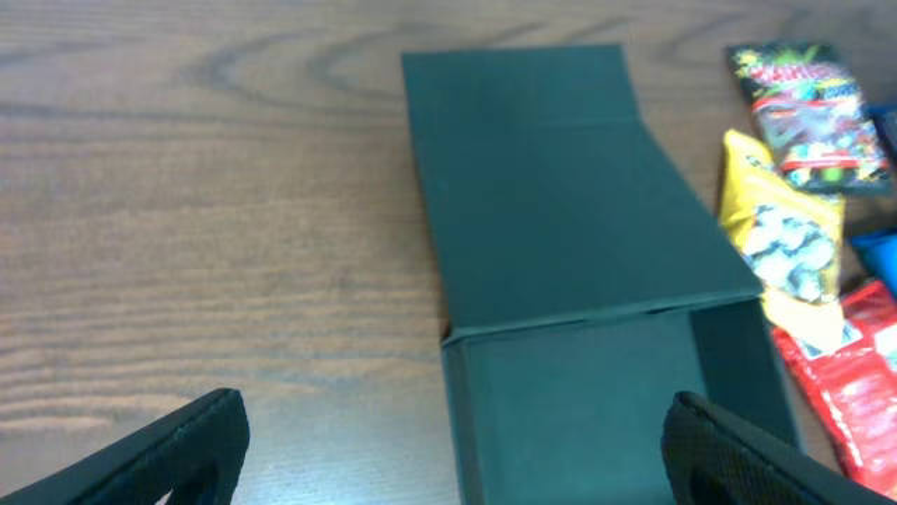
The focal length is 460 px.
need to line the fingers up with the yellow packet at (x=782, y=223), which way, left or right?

right

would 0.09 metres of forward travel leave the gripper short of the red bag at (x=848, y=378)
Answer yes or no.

Yes.

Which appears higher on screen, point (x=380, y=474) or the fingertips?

The fingertips.

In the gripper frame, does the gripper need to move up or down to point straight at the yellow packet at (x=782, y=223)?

down

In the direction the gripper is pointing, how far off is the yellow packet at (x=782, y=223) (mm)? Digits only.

255

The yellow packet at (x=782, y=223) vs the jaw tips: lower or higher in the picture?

Higher.

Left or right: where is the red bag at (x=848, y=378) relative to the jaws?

right

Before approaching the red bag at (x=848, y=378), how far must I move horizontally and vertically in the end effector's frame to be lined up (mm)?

right by 294 / down by 158

